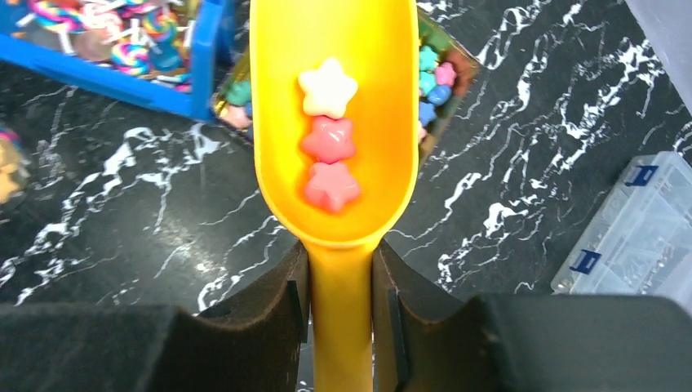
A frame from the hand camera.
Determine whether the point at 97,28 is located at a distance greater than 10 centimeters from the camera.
yes
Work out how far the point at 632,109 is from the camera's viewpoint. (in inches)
16.6 inches
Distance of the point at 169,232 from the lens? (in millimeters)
308 millimeters
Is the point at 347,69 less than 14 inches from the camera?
yes
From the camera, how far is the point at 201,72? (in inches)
8.6 inches
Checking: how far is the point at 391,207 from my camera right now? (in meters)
0.132 meters
